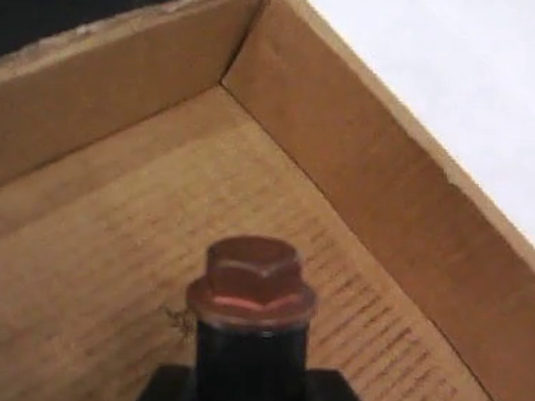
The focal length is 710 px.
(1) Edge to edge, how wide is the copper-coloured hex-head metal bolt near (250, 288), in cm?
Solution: Approx. 1.7 centimeters.
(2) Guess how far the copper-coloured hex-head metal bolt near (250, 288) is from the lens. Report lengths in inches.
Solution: Approx. 4.1 inches.
